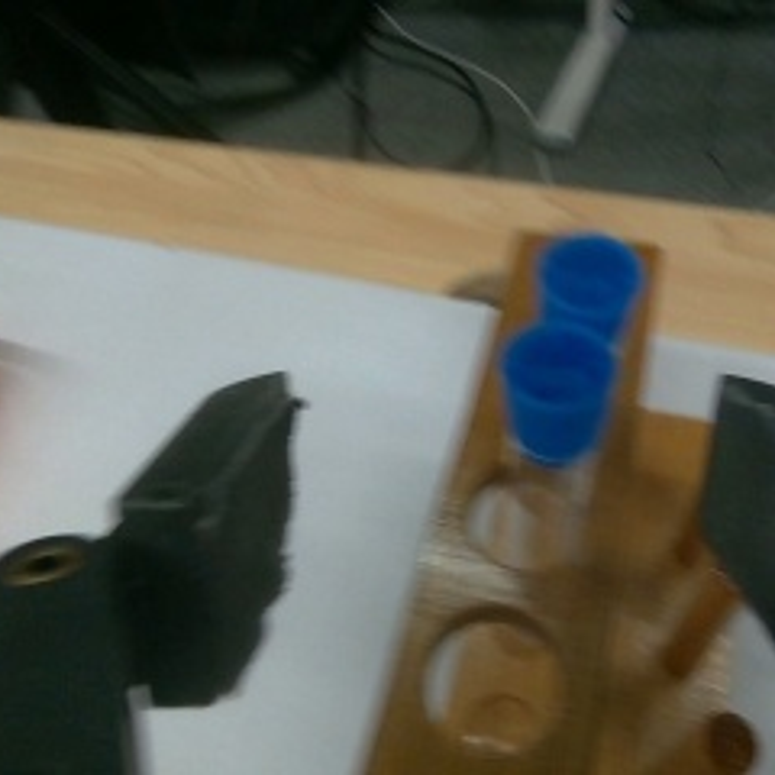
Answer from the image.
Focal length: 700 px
**Question:** In the real world, how wide is the blue cap near column 557, row 363? Answer in cm. Reply in plain English.
**Answer:** Around 1.4 cm, I'd say.

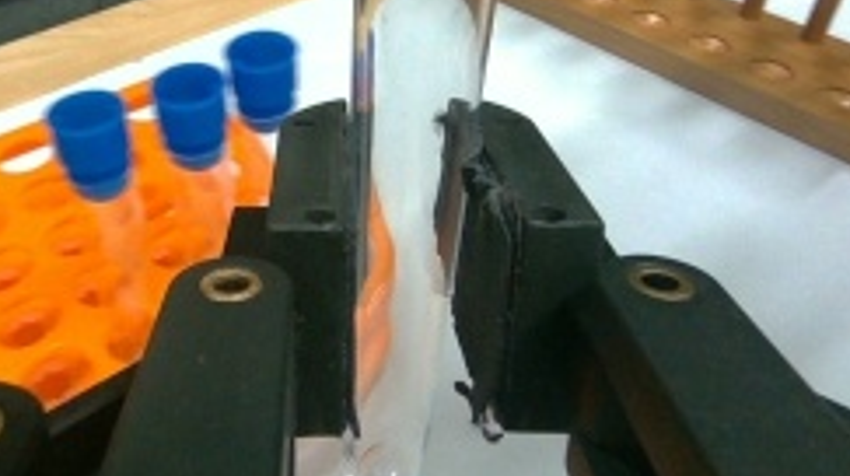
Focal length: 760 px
**Question:** In the real world, how wide is the smooth blue plastic cap near column 260, row 50? Answer in cm. Reply in plain English.
**Answer:** Around 1.4 cm, I'd say.

